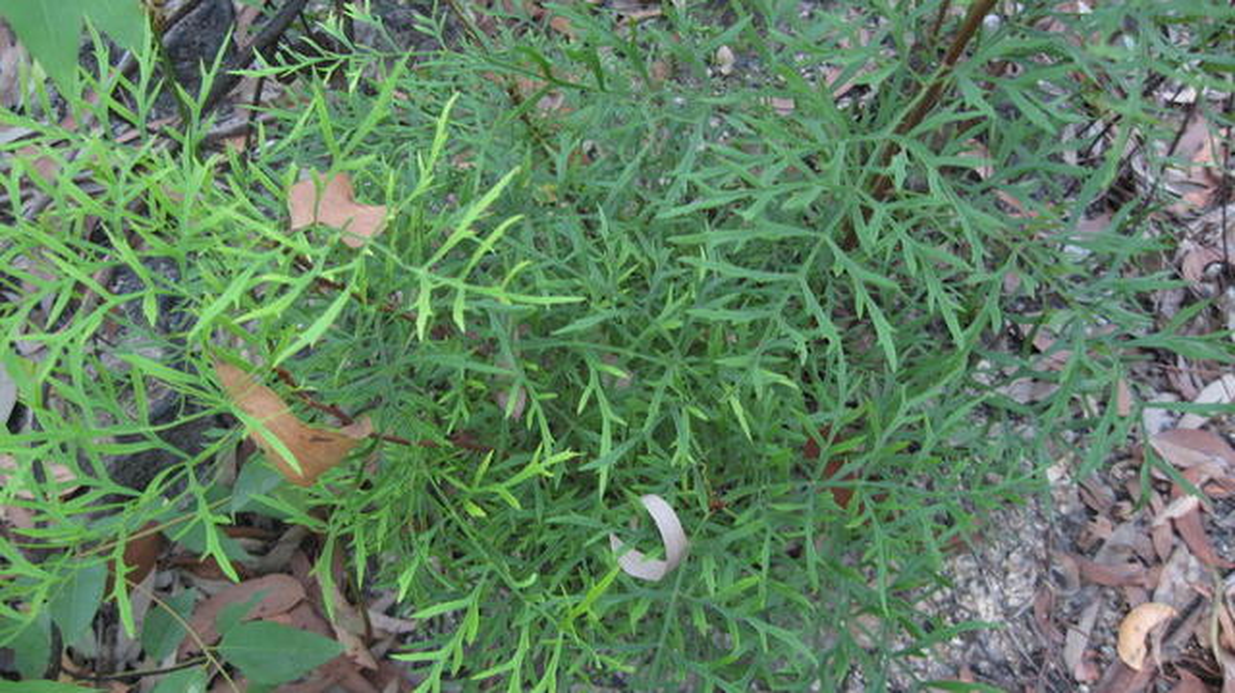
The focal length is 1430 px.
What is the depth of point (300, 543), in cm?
104.2
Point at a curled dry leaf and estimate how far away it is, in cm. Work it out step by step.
Pixel: (288, 429)
Opposite edges: (215, 371), (338, 462)
Size in the image = sqrt((338 - 215)^2 + (462 - 371)^2) = 153 px
Real size ≈ 7.3 cm
Distance from the camera = focal length * real size / size in the image = 1430 * 7.3 / 153 = 68.2 cm
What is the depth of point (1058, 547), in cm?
106.3
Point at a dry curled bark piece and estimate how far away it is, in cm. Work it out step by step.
Pixel: (666, 537)
Opposite edges: (637, 576), (672, 508)
Size in the image = sqrt((672 - 637)^2 + (576 - 508)^2) = 76 px
Real size ≈ 4.1 cm
Distance from the camera = focal length * real size / size in the image = 1430 * 4.1 / 76 = 77.1 cm
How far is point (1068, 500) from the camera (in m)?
1.08
